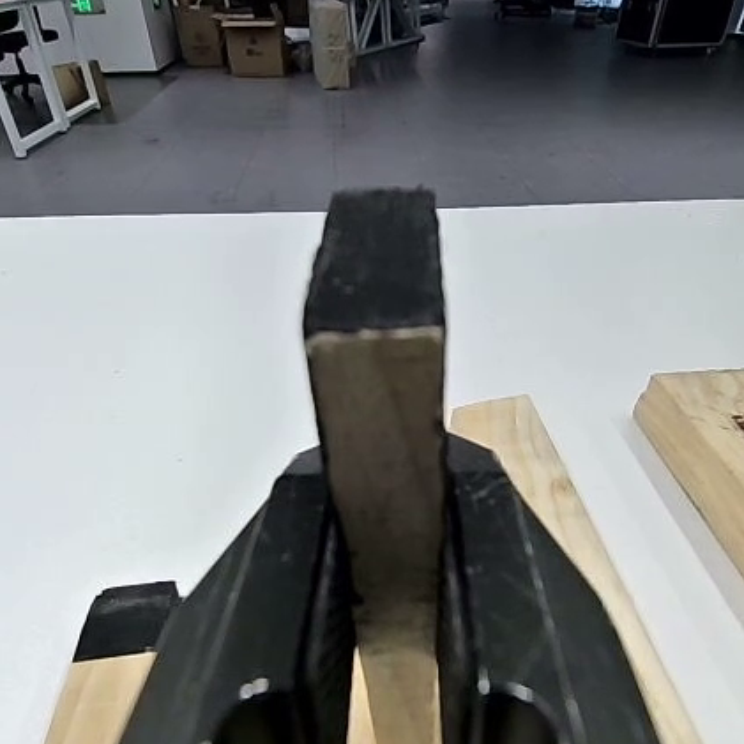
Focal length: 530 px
How long is the short crossbar at pixel (x=377, y=398), measured along its longest visible side, in centimeters? Roughly is fine. Format: JSON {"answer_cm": 9}
I'd like the distance from the camera to the short crossbar at pixel (x=377, y=398). I need it in centimeters. Roughly is fine. Format: JSON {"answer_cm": 6}
Is the short crossbar at pixel (x=377, y=398) more than 3 cm wide, edge to edge? Format: JSON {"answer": false}
